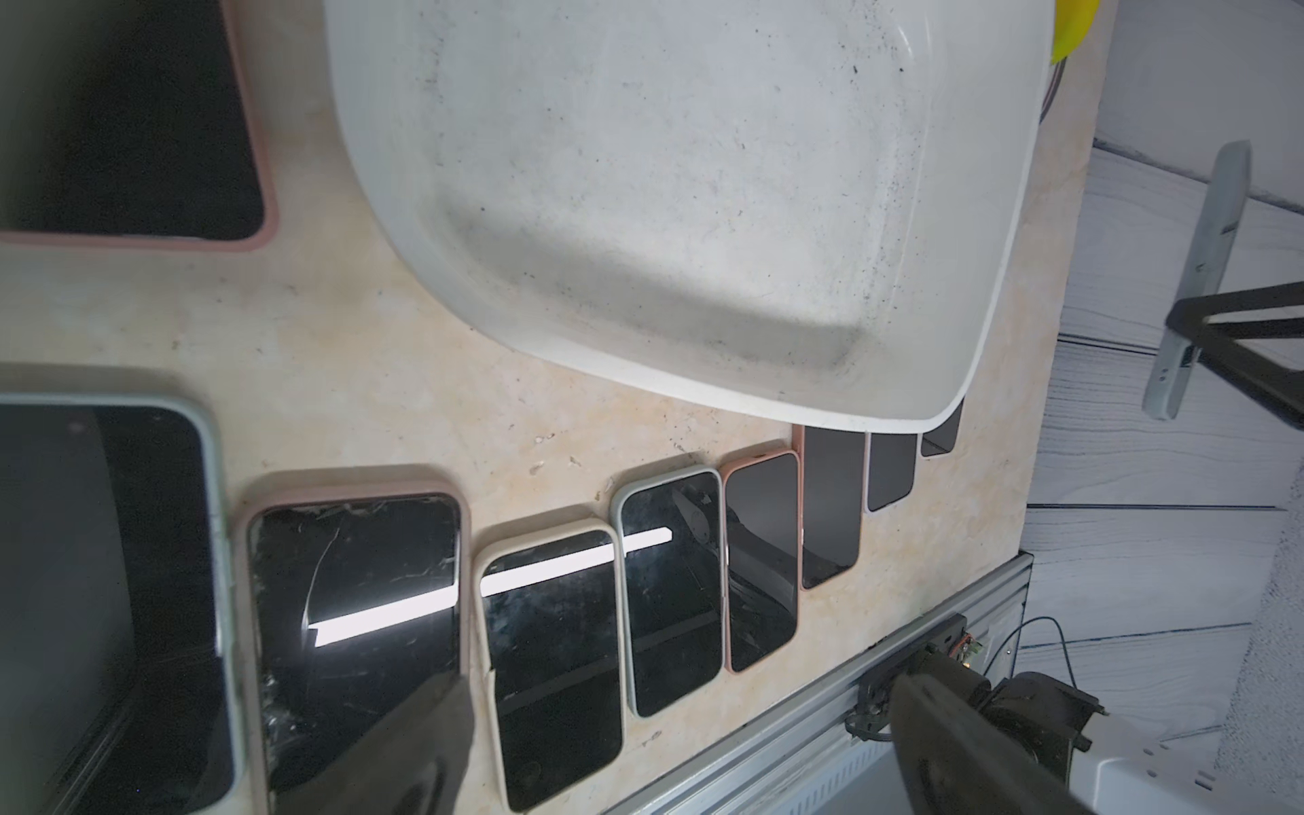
The physical length of the phone seen at column 763, row 482 comes to roughly 14.8cm.
The range from the camera to the phone seen at column 763, row 482 is 31.0cm.
